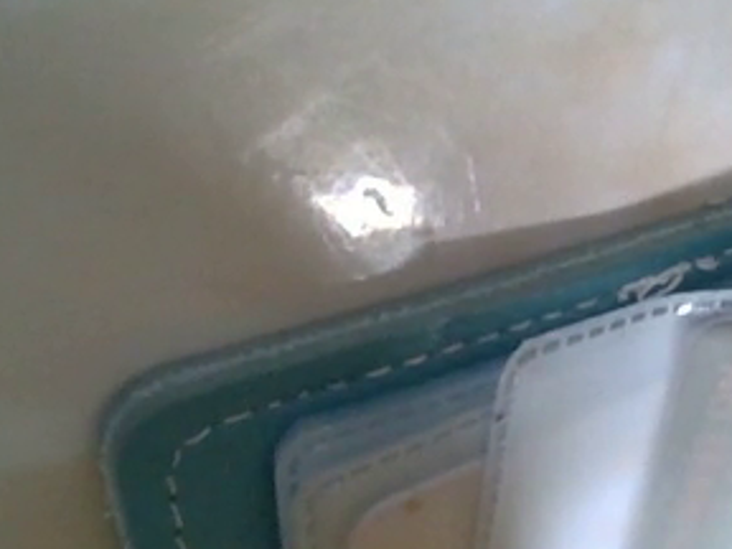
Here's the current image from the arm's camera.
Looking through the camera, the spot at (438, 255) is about 7.1 cm away.
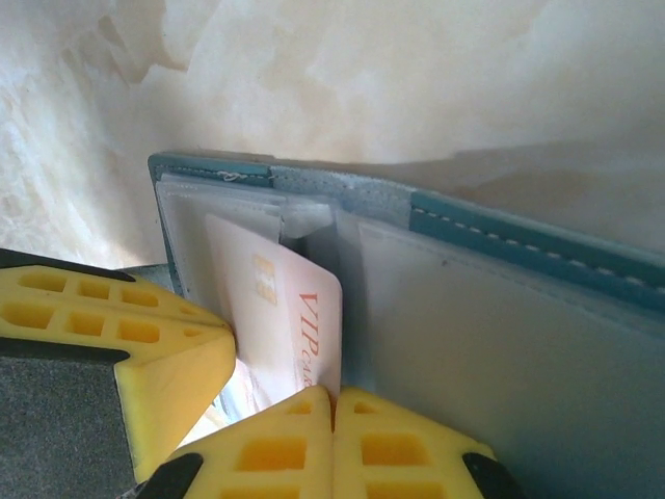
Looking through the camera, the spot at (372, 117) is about 7.8 cm away.
